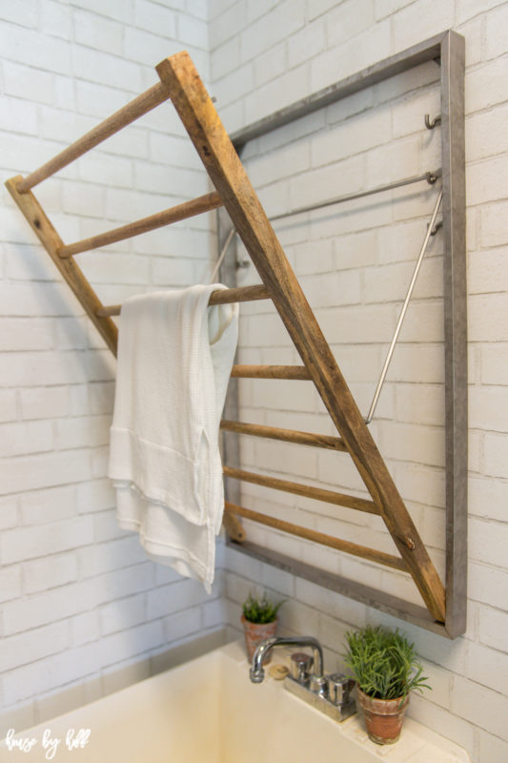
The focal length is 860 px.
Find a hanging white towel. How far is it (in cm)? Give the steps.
Pixel: (172, 423)
Edge pixels: (172, 564), (174, 292)
Size in pixels = √((174 - 172)² + (564 - 292)²) = 272 px
Actual size ≈ 43.7 cm
Distance from the camera = focal length · actual size / size in pixels = 860 · 43.7 / 272 = 138.2 cm
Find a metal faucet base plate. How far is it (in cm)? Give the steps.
Pixel: (320, 701)
Edge pixels: (284, 684), (353, 714)
Size in pixels = √((353 - 284)² + (714 - 684)²) = 75 px
Actual size ≈ 13.3 cm
Distance from the camera = focal length · actual size / size in pixels = 860 · 13.3 / 75 = 152.5 cm
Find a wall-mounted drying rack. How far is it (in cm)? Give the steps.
Pixel: (287, 309)
Edge pixels: (172, 56), (444, 633)
Size in pixels = √((444 - 172)² + (633 - 56)²) = 638 px
Actual size ≈ 92.3 cm
Distance from the camera = focal length · actual size / size in pixels = 860 · 92.3 / 638 = 124.4 cm
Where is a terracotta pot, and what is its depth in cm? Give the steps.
Pixel: (383, 717)
Edge pixels: (358, 687), (394, 741)
Size in pixels = √((394 - 358)² + (741 - 687)²) = 65 px
Actual size ≈ 10.6 cm
Distance from the camera = focal length · actual size / size in pixels = 860 · 10.6 / 65 = 140.2 cm
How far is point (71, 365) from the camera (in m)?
1.67
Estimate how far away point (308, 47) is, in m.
1.59
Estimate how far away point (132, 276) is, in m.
1.75
